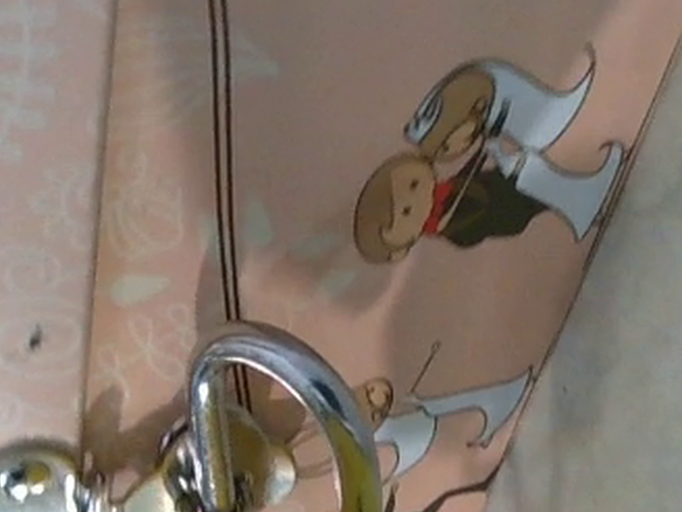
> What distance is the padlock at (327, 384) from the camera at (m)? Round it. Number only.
0.08
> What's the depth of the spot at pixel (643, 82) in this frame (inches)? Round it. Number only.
4
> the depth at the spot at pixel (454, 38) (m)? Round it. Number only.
0.08
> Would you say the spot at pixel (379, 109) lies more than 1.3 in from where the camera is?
Yes
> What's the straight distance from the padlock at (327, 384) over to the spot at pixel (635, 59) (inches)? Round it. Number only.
2
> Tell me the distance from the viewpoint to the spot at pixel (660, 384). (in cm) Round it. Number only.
11
